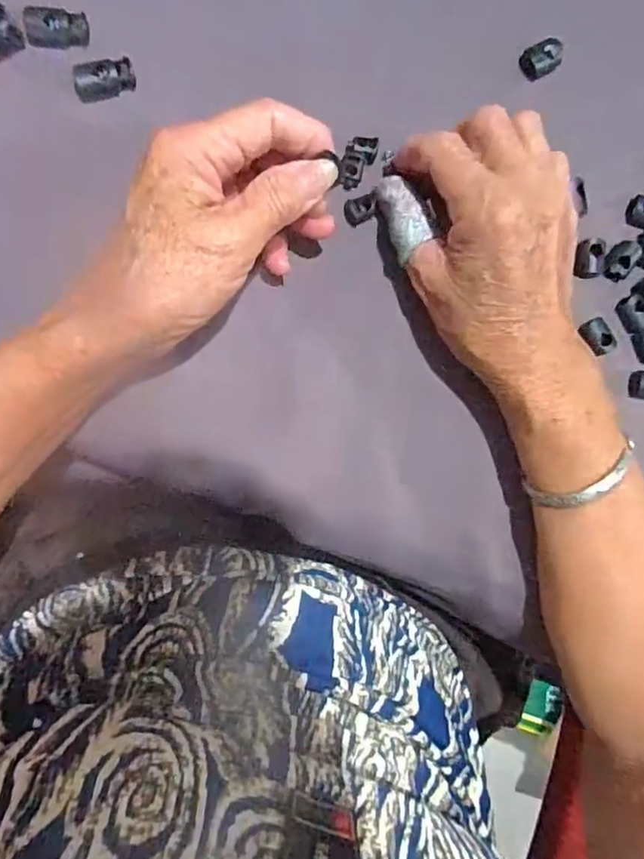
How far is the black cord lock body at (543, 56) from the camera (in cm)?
31.6
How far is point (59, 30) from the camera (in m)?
0.270
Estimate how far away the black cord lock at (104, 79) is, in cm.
28.2
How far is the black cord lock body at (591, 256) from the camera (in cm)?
32.3
